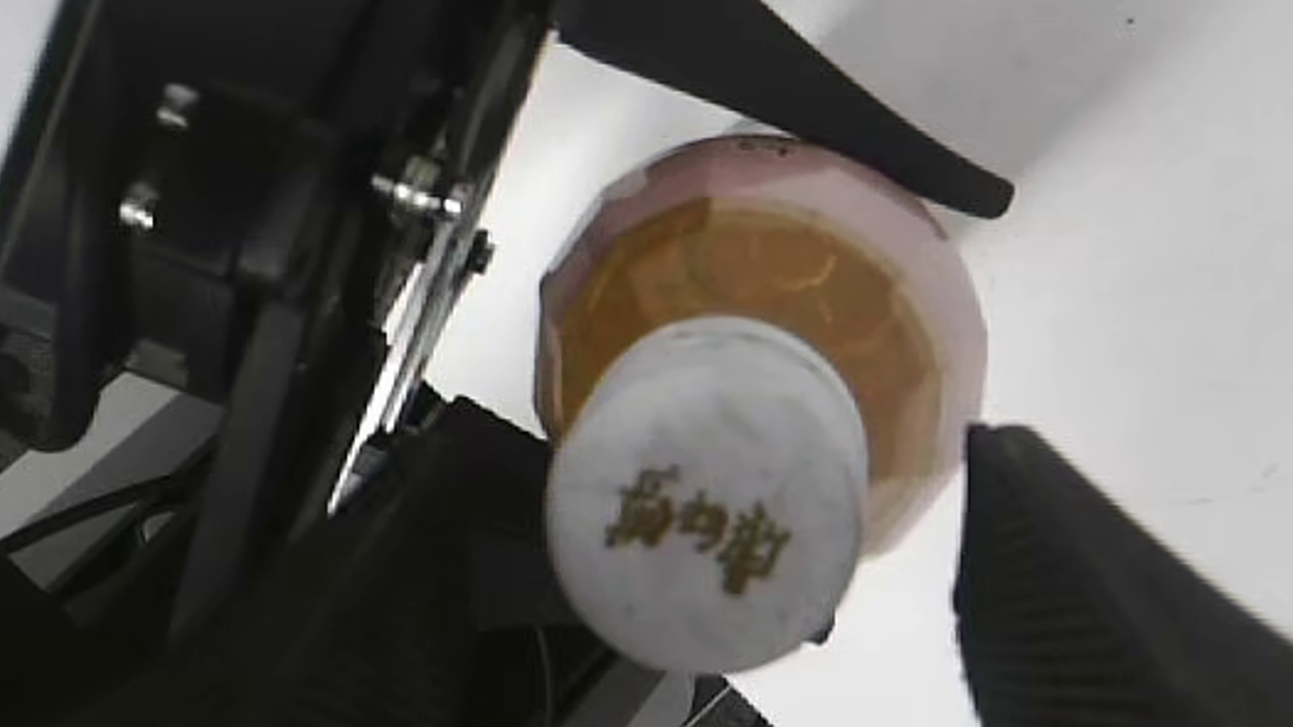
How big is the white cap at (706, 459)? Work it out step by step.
Physical size ~ 3.3 cm
Opposite edges: (706, 319), (706, 671)
Apparent size = 671 - 319 = 352 px
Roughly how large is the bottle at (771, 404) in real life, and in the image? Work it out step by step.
Physical size ~ 6.0 cm
Opposite edges: (538, 404), (978, 404)
Apparent size = 978 - 538 = 440 px
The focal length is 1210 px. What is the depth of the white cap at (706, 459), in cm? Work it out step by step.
Distance = focal length * physical size / apparent size = 1210 * 3.3 / 352 = 11.3 cm
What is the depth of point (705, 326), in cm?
12.2
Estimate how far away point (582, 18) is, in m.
0.163
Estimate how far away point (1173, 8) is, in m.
0.308
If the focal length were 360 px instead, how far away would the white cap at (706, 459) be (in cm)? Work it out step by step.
Distance = focal length * physical size / apparent size = 360 * 3.3 / 352 = 3.4 cm
